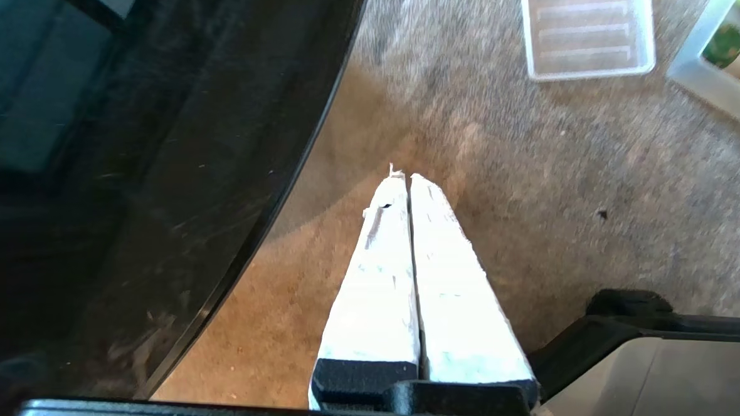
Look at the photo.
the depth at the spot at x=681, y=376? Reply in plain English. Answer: Maybe 369 mm.
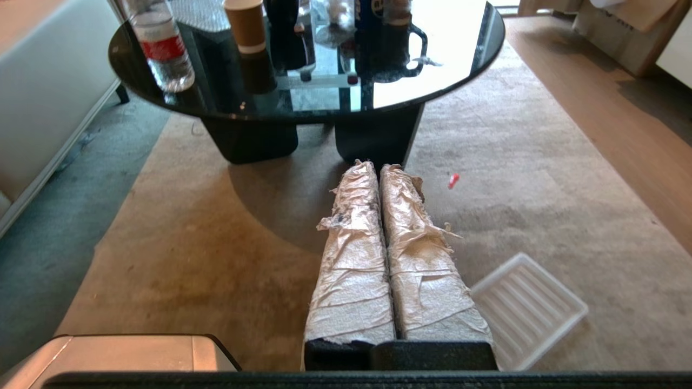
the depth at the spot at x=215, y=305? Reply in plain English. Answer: Maybe 840 mm.
